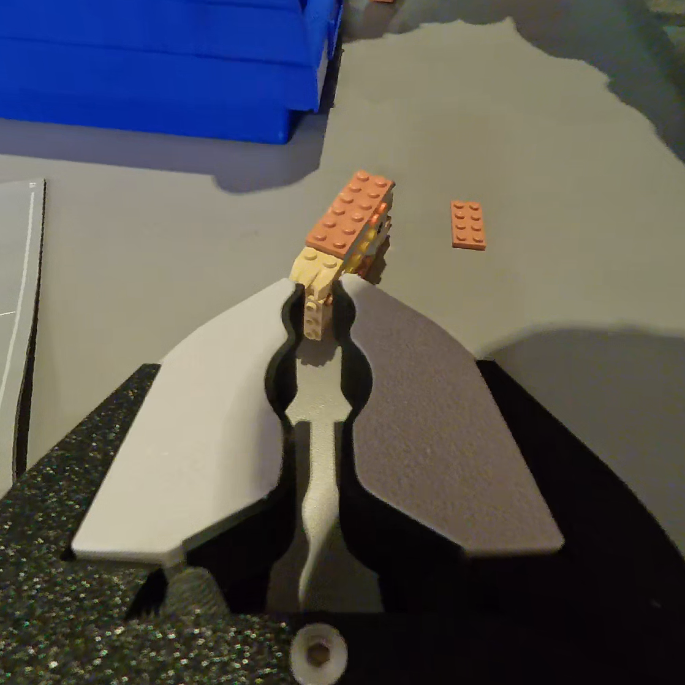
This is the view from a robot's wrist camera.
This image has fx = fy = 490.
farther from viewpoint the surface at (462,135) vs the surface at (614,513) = surface at (462,135)
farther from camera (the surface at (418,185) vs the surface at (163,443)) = surface at (418,185)
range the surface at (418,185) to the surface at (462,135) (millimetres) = 61
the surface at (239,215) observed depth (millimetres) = 248
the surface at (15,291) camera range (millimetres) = 208
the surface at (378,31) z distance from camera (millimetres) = 376
